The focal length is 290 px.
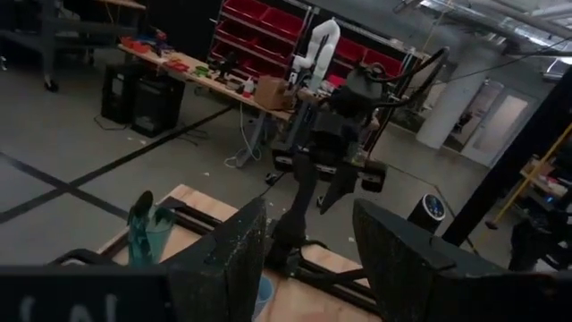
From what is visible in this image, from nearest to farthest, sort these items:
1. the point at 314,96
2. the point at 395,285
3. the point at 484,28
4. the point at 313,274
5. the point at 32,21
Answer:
the point at 395,285, the point at 313,274, the point at 314,96, the point at 32,21, the point at 484,28

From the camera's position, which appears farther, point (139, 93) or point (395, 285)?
point (139, 93)

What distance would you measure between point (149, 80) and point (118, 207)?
4.409 feet

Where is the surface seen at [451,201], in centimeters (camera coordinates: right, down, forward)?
(228.3, 52.7, 400.6)

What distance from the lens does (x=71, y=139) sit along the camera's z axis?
2.347 meters

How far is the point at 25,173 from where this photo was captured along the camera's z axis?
188.2cm

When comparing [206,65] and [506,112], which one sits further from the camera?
[506,112]

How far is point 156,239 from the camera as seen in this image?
0.598 meters

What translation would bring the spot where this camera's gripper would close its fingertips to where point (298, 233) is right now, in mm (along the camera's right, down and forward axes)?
(19, 166, 657)

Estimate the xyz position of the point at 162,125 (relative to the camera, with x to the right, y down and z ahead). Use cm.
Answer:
(-128.1, -38.9, 294.2)

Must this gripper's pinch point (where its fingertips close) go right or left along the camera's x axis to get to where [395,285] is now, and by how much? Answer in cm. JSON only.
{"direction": "right", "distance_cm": 1.8}

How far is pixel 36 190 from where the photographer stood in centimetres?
179.3

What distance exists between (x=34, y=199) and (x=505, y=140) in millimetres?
6272

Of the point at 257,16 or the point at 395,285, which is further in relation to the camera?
the point at 257,16

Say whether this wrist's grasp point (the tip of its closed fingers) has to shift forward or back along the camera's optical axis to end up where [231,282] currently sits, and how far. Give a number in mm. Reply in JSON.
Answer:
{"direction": "back", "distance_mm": 48}

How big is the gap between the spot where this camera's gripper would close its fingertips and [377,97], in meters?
0.380

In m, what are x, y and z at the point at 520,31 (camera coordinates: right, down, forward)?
(3.476, -1.972, 4.277)

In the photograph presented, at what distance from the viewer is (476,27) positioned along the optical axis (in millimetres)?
4537

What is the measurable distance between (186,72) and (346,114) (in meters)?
2.563

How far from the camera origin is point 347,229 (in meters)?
2.776

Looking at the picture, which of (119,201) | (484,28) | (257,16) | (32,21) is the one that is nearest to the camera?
(119,201)

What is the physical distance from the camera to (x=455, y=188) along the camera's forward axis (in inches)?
177.59

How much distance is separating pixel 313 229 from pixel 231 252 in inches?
102.07

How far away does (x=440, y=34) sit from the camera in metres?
4.681

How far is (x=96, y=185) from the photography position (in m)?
2.009

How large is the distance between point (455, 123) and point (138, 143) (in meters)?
5.007

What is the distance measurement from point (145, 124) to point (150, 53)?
26.97 inches
